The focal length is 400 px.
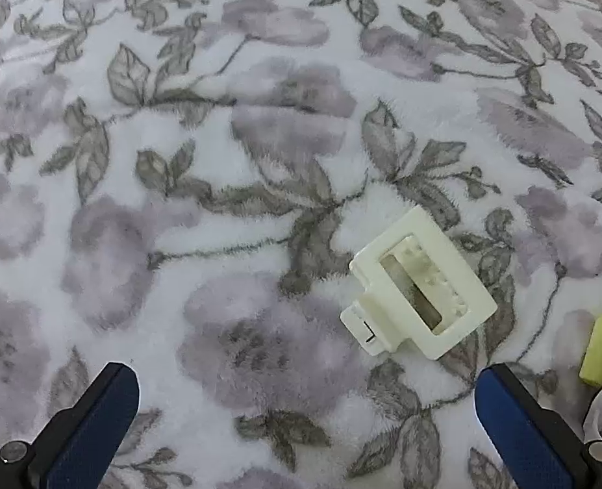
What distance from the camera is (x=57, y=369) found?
0.152 m

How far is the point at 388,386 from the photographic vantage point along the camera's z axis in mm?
156

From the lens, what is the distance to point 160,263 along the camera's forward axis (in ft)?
0.556

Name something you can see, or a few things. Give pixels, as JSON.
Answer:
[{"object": "cream hair clip", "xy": [416, 294]}]

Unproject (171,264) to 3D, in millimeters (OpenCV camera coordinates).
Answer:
(-57, 9, 170)

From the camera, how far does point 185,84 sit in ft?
0.663

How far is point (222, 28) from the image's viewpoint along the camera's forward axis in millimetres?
218

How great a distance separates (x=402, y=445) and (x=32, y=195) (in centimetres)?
21.9

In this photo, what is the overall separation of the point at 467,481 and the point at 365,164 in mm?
156

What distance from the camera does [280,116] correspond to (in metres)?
0.195

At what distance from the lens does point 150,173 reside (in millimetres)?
184

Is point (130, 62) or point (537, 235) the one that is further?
point (130, 62)

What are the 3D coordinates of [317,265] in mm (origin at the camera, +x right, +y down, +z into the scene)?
(7, 9, 172)

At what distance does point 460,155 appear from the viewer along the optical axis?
18.9 cm

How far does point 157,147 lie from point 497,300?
0.596 ft

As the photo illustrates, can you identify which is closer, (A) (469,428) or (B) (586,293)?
(A) (469,428)

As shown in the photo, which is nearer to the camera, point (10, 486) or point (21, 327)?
point (10, 486)

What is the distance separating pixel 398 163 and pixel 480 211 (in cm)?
4.7
